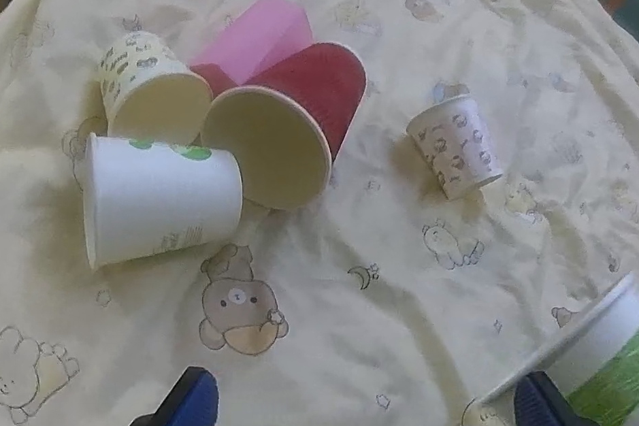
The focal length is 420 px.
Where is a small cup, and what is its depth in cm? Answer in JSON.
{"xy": [456, 146], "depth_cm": 31.7}
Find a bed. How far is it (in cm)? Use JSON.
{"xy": [362, 302], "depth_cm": 26.8}
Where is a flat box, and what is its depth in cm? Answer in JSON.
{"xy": [260, 34], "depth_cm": 26.2}
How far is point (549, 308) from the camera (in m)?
0.35
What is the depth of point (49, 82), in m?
0.19
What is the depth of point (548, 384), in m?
0.10
